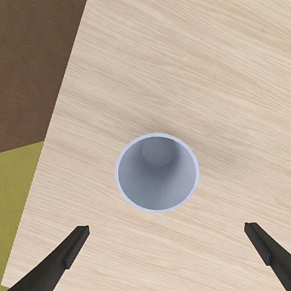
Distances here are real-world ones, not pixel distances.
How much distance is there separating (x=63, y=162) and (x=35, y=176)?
0.160 ft

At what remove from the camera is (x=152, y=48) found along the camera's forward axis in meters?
0.223

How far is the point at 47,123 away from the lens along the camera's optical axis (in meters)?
0.922

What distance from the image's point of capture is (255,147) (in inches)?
9.27

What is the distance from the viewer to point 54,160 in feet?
0.877

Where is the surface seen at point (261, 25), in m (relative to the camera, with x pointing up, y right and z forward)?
(0.152, 0.147, 0.204)

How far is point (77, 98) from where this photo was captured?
0.246 metres

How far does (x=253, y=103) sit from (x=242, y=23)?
0.101 meters

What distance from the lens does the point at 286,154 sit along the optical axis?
0.765ft

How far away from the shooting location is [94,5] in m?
0.220

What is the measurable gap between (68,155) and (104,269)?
0.666ft

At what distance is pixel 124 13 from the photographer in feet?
0.716

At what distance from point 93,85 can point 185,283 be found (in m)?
0.351

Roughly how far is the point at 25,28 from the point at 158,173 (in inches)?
26.36

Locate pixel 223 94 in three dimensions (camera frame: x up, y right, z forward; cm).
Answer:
(7.0, 10.7, 22.5)

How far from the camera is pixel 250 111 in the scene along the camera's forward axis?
226 millimetres

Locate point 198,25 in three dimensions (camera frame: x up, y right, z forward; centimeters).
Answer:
(15.1, 6.7, 21.2)
